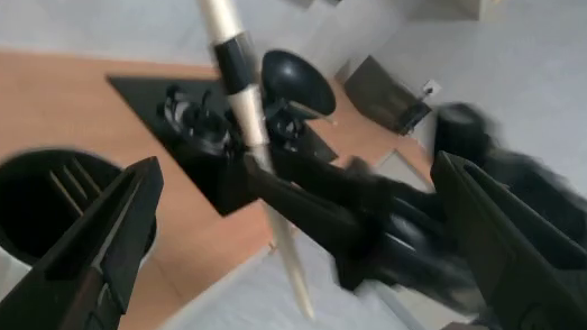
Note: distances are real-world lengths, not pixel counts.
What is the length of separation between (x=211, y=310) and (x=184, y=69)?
98.6 centimetres

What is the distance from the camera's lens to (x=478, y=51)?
190.0 centimetres

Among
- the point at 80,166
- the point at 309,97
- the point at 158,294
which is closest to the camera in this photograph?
the point at 80,166

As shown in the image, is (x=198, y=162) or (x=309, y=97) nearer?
(x=198, y=162)

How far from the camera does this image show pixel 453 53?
6.364 feet

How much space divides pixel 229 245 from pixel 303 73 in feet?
2.126

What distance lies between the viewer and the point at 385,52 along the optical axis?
6.749 feet

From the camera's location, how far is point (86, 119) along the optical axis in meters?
0.667

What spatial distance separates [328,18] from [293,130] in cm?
66.9

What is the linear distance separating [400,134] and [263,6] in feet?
3.653

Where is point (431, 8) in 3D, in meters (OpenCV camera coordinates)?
(0.700, -0.798, 1.942)

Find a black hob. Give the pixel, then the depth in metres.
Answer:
[194, 145], 0.849 metres

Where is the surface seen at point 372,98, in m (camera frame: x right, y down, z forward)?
(0.373, -0.319, 1.803)

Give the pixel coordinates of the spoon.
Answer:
[231, 78]

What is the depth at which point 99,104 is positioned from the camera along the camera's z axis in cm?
71.9

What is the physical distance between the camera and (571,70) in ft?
5.820

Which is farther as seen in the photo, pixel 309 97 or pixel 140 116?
pixel 309 97

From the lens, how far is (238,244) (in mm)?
720

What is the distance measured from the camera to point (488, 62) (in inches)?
74.50
